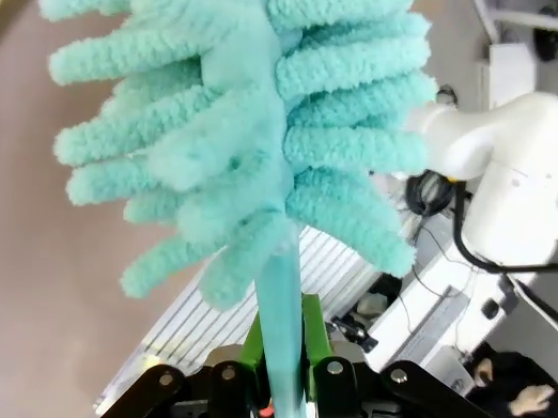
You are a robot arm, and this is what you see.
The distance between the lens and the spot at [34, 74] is 36.9 centimetres.
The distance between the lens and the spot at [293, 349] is 10.9 centimetres.
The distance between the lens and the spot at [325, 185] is 9.4 centimetres.
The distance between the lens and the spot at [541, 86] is 200.8 centimetres.
